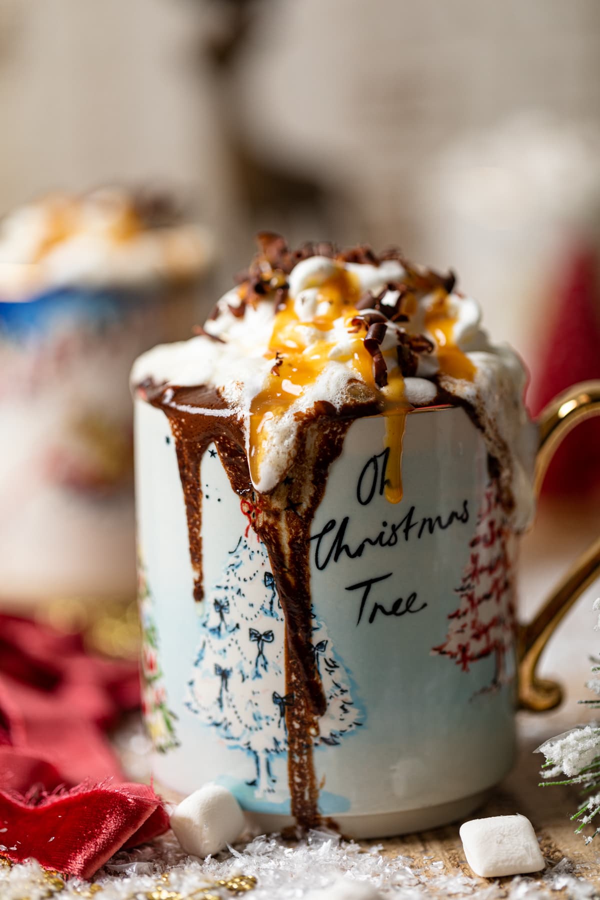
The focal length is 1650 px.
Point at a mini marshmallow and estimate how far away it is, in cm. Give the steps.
Position in the image: (501, 846)
Edge pixels: (461, 838), (541, 853)
Apparent size = sqrt((541 - 461)**2 + (853 - 838)**2) = 81 px
Physical size ~ 1.8 cm
Depth = focal length * physical size / apparent size = 1650 * 1.8 / 81 = 36.7 cm
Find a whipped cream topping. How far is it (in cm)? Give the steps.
Position in the image: (351, 359)
Edge pixels: (140, 356), (523, 389)
Apparent size = sqrt((523 - 140)**2 + (389 - 356)**2) = 384 px
Physical size ~ 8.7 cm
Depth = focal length * physical size / apparent size = 1650 * 8.7 / 384 = 37.4 cm
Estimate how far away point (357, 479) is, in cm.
35.9
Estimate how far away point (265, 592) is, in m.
0.368
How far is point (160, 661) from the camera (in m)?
0.392
